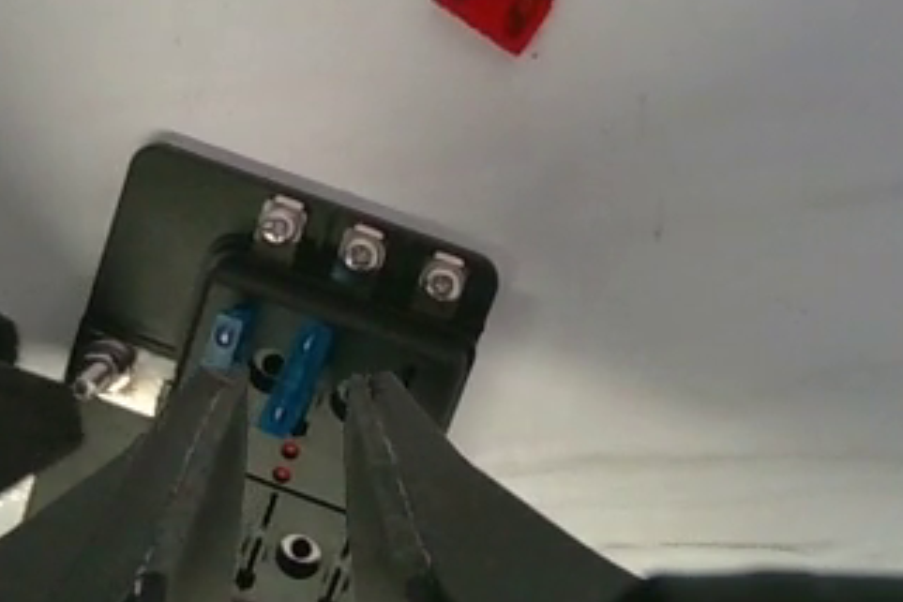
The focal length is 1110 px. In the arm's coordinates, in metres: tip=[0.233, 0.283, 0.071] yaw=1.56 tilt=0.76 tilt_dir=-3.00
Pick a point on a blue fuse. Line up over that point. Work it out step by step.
Blue fuse: pixel (296, 381)
Where the gripper would land: (317, 335)
Error right in the picture ≈ -0.004 m
Error up in the picture ≈ -0.007 m
Picture right, in the arm's axes = (cos(yaw), sin(yaw)) = (cos(1.56), sin(1.56)) = (0.011, 1.000)
Picture up, in the arm's axes = (-sin(yaw), cos(yaw)) = (-1.000, 0.011)
Move = error right × picture right + error up × picture up = -0.004 × (0.011, 1.000) + (-0.007) × (-1.000, 0.011) = (0.007, -0.004) m
Target = tip + move = (0.233, 0.283) + (0.007, -0.004) = (0.240, 0.279) m
Length of the move = √(0.007² + (-0.004)²) = 0.008 m
Lined up before moving (within 0.02 m)? 0.008 < 0.02, so yes
